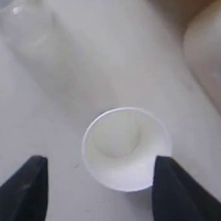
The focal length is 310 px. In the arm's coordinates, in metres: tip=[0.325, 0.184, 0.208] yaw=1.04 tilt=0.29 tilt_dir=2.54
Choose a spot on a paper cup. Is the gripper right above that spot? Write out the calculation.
Paper cup: at (126, 148)
Where the gripper would land: (95, 110)
Offset right in the image ≈ 0.035 m
Offset up in the image ≈ -0.041 m
Image right, in the arm's axes = (cos(yaw), sin(yaw)) = (cos(1.04), sin(1.04)) = (0.506, 0.862)
Image up, in the arm's axes = (-sin(yaw), cos(yaw)) = (-0.862, 0.506)
Move = offset right × image right + offset up × image up = 0.035 × (0.506, 0.862) + (-0.041) × (-0.862, 0.506) = (0.053, 0.009) m
Target = tip + move = (0.325, 0.184) + (0.053, 0.009) = (0.378, 0.193) m
Distance to move = √(0.053² + 0.009²) = 0.054 m
Lined up (within 0.02 m)? 0.054 ≥ 0.02, so no
